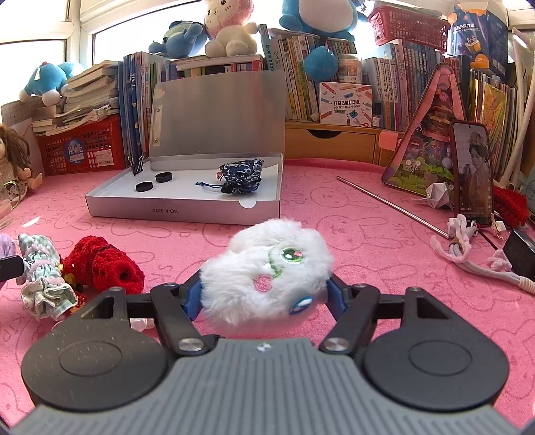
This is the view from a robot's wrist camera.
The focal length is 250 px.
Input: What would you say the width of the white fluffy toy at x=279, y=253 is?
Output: Probably around 6.6 centimeters.
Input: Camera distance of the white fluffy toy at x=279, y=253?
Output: It's roughly 12.1 centimeters from the lens.
